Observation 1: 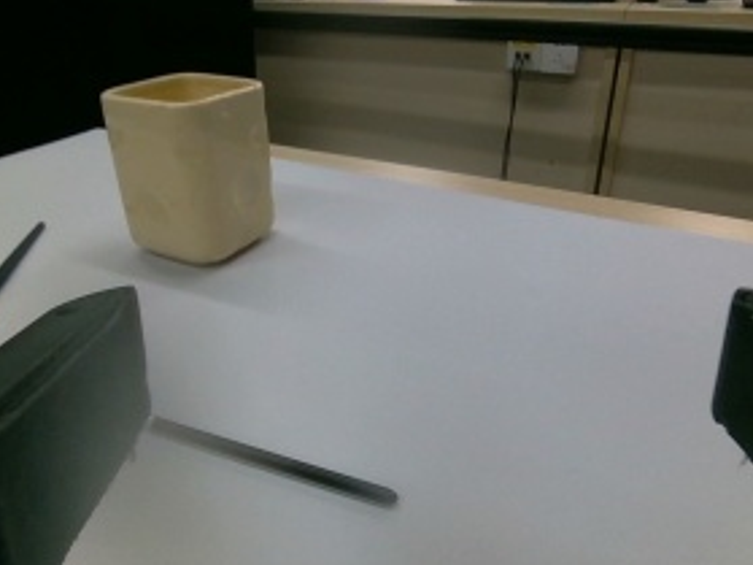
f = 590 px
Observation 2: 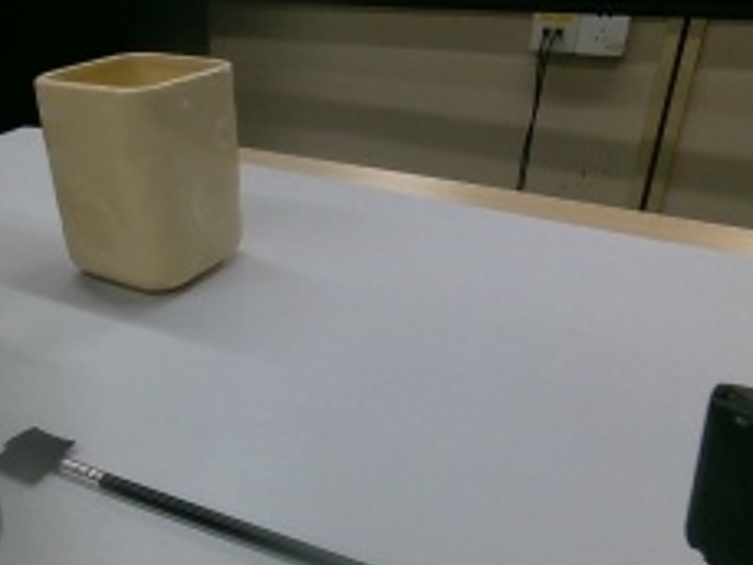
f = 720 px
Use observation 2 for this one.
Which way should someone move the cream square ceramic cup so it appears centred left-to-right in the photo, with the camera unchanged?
Right.
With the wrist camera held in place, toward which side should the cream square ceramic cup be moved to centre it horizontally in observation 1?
Right.
